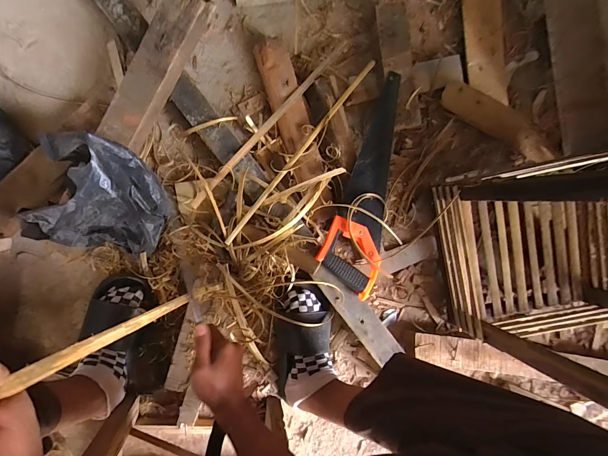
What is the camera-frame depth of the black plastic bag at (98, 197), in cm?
50.6
